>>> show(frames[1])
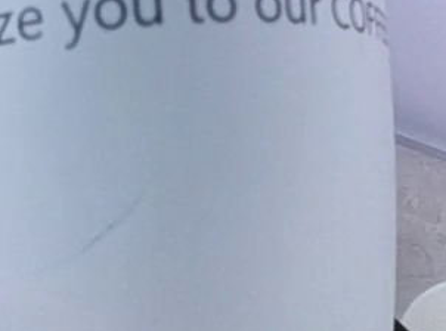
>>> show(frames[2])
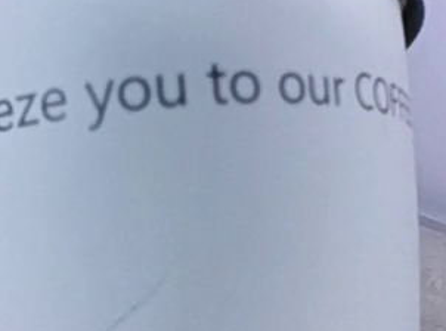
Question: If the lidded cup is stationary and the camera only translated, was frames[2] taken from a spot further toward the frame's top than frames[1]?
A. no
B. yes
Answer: B.

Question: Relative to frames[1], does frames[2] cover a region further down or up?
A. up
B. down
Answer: A.

